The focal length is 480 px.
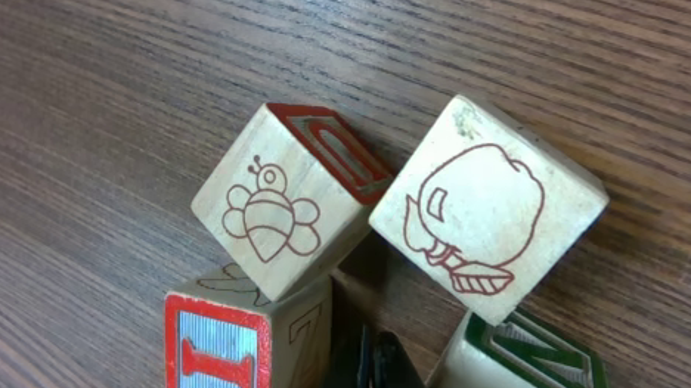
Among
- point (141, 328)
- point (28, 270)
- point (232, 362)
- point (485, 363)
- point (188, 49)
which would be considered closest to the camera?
point (485, 363)

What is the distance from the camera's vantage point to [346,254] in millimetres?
116

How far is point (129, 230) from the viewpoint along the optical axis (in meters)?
0.158

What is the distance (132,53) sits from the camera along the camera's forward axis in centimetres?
14.7

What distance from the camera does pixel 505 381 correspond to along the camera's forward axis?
83 millimetres

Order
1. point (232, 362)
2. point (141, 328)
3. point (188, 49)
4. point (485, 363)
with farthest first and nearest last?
point (141, 328) → point (188, 49) → point (232, 362) → point (485, 363)

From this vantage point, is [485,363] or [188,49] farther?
[188,49]

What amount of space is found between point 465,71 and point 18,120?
6.19 inches

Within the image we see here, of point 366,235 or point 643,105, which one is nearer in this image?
point 643,105

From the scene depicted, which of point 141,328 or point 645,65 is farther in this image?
point 141,328

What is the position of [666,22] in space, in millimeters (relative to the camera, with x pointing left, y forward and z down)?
(-63, 89, -34)

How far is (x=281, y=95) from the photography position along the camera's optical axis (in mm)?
127

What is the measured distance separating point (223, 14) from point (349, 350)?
0.096m

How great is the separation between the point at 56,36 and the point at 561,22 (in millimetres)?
154

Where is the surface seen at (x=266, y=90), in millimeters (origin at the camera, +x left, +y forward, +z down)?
(21, 129, -28)

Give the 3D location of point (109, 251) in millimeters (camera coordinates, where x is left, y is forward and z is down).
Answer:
(78, 163, 19)

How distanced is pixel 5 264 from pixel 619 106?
21.2cm

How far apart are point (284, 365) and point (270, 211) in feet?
0.119

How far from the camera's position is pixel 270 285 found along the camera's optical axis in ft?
0.330

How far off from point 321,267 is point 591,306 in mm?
60

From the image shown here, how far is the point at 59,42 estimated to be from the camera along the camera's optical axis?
159mm

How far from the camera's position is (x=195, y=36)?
13.6 centimetres

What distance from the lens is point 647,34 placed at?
0.091 meters
